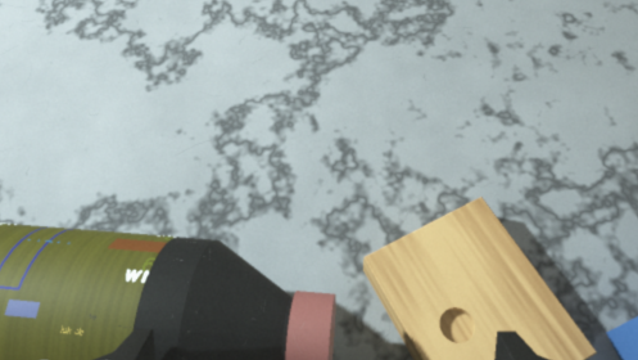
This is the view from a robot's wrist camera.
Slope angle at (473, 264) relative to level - 0°
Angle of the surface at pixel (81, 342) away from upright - 65°
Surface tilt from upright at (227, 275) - 46°
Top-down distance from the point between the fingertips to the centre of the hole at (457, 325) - 5 cm
